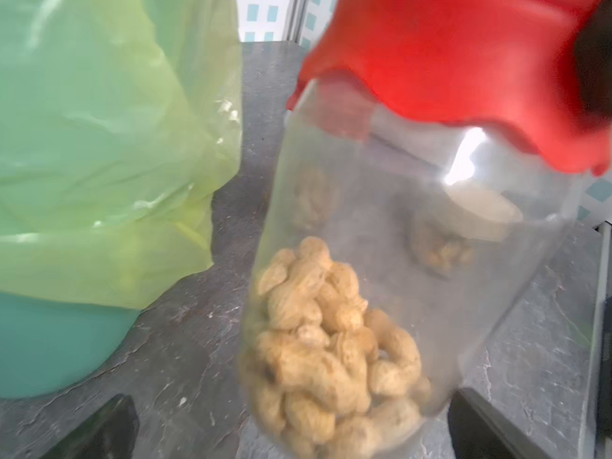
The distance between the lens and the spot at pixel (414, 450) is 208 mm.
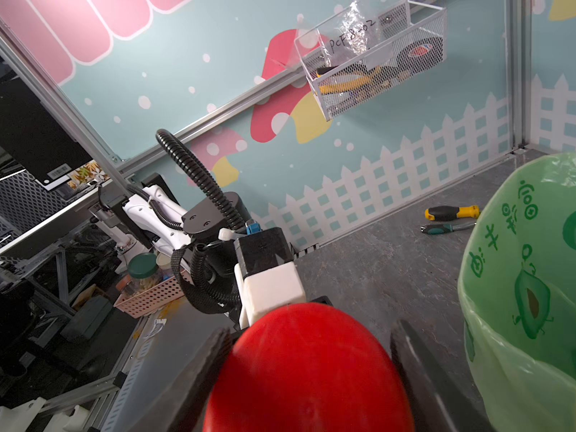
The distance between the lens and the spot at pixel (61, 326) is 2532 mm.
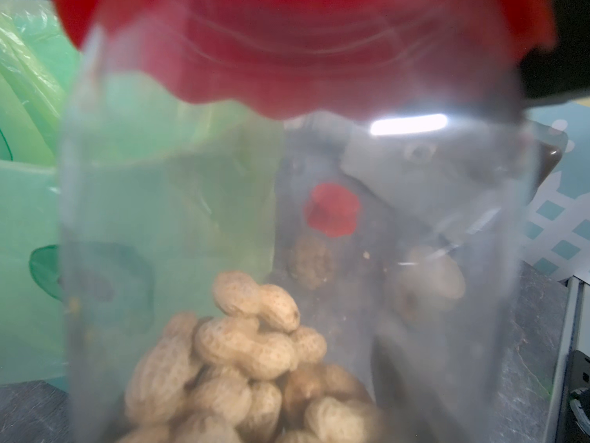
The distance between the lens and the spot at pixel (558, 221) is 565 mm.
